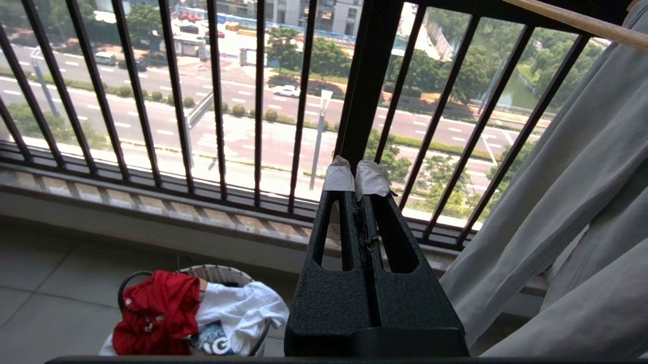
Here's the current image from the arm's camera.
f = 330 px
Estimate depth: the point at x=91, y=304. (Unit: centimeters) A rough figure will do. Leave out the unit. 117
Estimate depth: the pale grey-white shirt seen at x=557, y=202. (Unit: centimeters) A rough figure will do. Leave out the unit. 48
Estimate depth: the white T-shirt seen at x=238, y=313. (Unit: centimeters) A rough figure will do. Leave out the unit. 86
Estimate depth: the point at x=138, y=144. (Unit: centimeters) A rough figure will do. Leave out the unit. 115
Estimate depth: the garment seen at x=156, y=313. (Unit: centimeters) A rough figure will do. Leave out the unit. 77
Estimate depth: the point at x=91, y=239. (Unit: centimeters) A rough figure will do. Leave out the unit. 134
